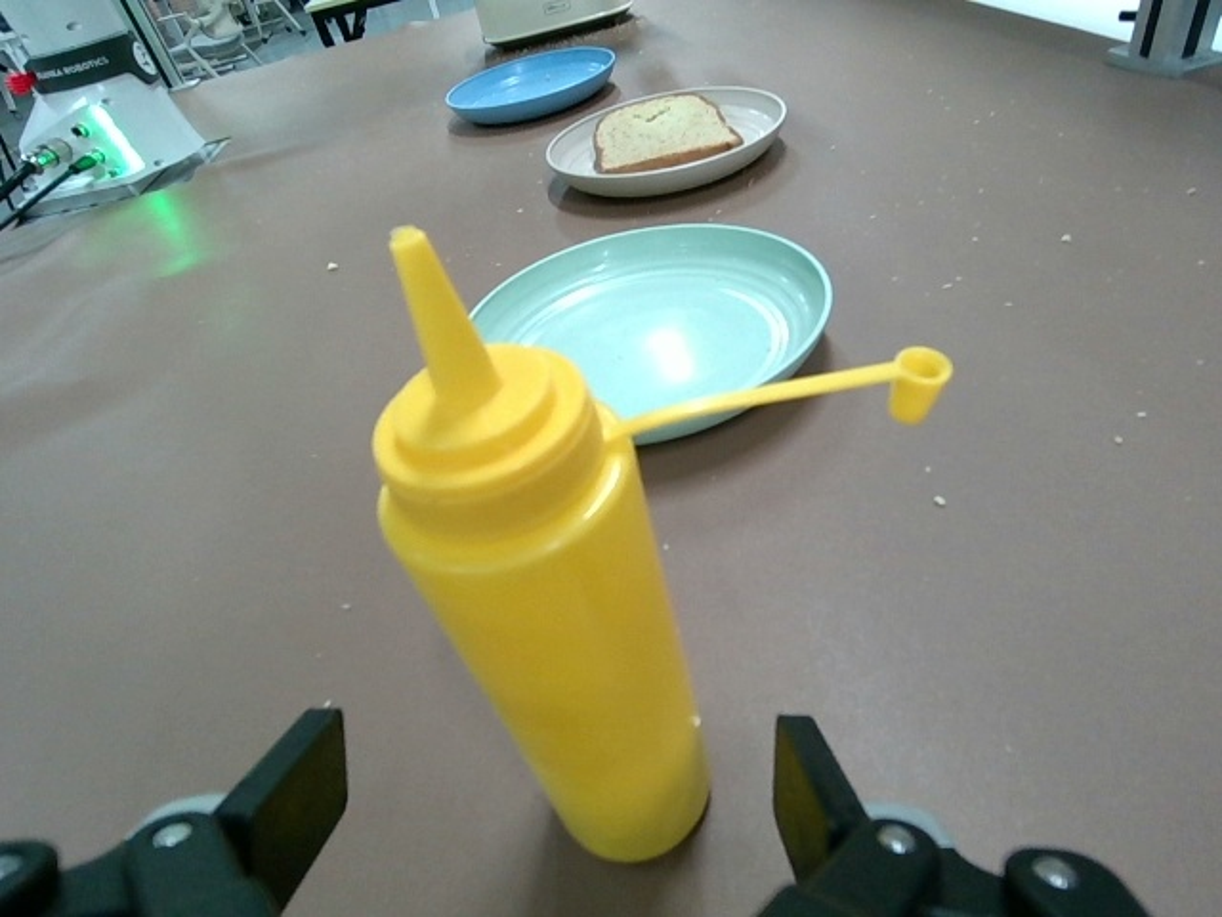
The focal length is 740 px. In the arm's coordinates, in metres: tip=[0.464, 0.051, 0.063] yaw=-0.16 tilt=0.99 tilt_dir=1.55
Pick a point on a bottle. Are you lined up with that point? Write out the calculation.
Bottle: pixel (535, 591)
Going straight down, the gripper lands at: (567, 731)
Offset right in the picture ≈ 0.009 m (measured in the arm's xy plane; from this camera angle, the point appears left of the landing spot)
Offset up in the picture ≈ -0.007 m (measured in the arm's xy plane; from this camera angle, the point appears above the landing spot)
Picture right, in the arm's axes = (cos(yaw), sin(yaw)) = (cos(-0.16), sin(-0.16)) = (0.987, -0.159)
Picture up, in the arm's axes = (-sin(yaw), cos(yaw)) = (0.159, 0.987)
Move = offset right · picture right + offset up · picture up = 0.009 · (0.987, -0.159) + (-0.007) · (0.159, 0.987) = (0.008, -0.008) m
New position = tip + move = (0.464, 0.051) + (0.008, -0.008) = (0.472, 0.043) m
Length of the move = √(0.008² + (-0.008)²) = 0.011 m
Lined up (within 0.02 m)? 0.011 < 0.02, so yes
